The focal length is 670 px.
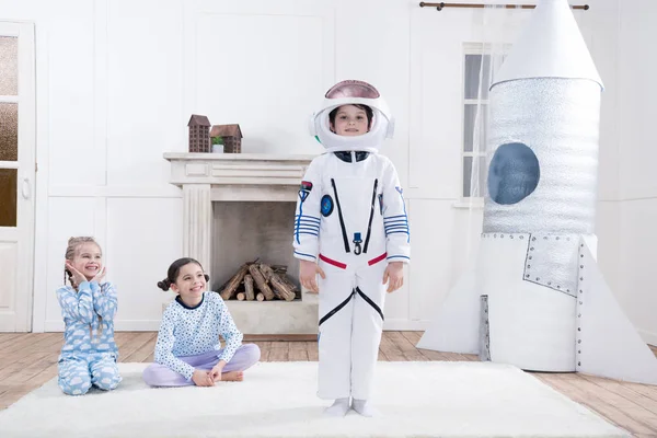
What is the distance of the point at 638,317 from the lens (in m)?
4.38

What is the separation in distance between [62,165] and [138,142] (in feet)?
1.75

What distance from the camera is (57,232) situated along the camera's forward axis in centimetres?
457

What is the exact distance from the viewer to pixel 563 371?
10.8 ft

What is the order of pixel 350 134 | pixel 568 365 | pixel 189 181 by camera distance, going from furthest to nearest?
pixel 189 181
pixel 568 365
pixel 350 134

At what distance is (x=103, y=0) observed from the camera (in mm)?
4598

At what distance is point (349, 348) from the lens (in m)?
2.30

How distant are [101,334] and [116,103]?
226 centimetres

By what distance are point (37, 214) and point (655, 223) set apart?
4057mm

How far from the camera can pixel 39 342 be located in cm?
414

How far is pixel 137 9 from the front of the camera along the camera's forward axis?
182 inches

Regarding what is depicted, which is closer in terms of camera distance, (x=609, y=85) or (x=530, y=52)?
(x=530, y=52)

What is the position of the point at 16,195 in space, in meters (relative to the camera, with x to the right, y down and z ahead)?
(-2.13, -0.16, 4.56)

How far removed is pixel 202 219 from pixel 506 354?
2009 millimetres

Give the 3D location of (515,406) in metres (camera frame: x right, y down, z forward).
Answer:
(0.70, 0.71, 2.51)

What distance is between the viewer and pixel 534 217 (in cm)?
333

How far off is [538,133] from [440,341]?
130 centimetres

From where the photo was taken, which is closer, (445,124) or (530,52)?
(530,52)

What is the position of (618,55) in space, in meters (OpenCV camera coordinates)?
(2.04, -1.15, 4.71)

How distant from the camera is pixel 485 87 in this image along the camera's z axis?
3867 mm

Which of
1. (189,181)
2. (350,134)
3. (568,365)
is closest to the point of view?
(350,134)

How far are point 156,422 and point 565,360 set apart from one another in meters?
2.04

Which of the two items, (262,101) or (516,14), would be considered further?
(262,101)
